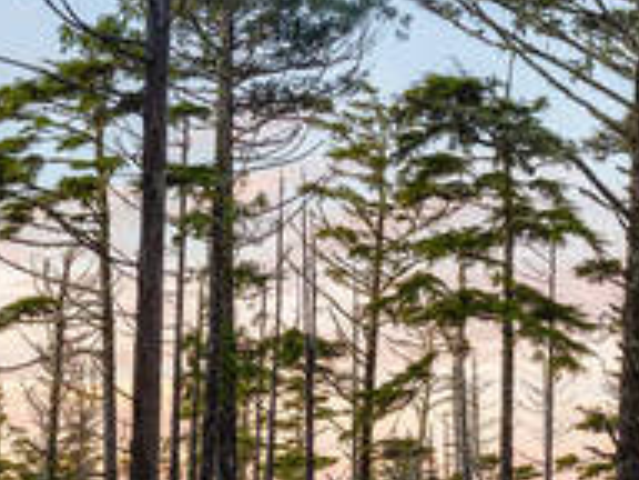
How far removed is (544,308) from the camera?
57.0 ft

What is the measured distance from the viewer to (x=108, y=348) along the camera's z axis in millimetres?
19147

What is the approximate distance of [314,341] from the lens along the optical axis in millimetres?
21081

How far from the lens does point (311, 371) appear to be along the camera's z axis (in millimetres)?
20523

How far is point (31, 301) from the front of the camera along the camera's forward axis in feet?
64.2

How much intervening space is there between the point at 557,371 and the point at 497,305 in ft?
12.2

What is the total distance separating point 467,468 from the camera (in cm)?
2010

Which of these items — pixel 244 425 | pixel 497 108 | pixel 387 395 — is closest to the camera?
pixel 497 108

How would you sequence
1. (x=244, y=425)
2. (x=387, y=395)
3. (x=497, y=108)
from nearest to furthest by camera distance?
(x=497, y=108) < (x=387, y=395) < (x=244, y=425)

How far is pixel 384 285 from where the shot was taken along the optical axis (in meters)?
19.8

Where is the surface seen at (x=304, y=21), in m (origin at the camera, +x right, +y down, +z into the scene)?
(-0.16, -3.15, 18.21)

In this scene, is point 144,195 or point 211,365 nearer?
point 144,195

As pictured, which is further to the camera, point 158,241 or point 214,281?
point 214,281

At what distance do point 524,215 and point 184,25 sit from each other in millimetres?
5557

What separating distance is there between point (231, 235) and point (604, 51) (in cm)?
581

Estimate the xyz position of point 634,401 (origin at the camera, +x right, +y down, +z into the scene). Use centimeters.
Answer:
(367, 192, 1412)

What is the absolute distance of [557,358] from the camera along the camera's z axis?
18.5 meters

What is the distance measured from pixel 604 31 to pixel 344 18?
4323mm

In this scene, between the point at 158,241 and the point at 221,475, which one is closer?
the point at 158,241

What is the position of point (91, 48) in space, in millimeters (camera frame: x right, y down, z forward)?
(-2812, -2479, 16943)

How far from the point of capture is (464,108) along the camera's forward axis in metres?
15.6

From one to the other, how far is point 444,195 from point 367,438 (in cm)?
425

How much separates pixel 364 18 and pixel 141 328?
37.1ft
